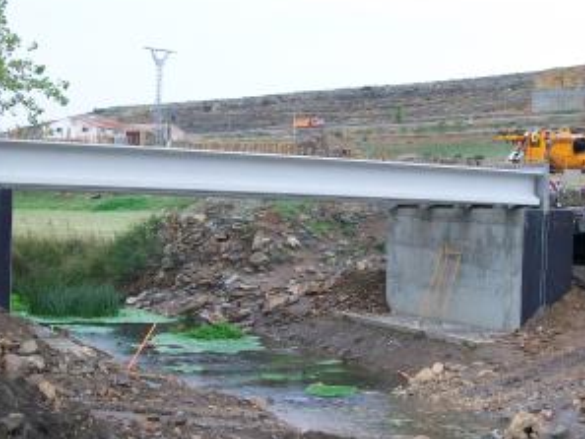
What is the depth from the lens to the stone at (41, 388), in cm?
921.1
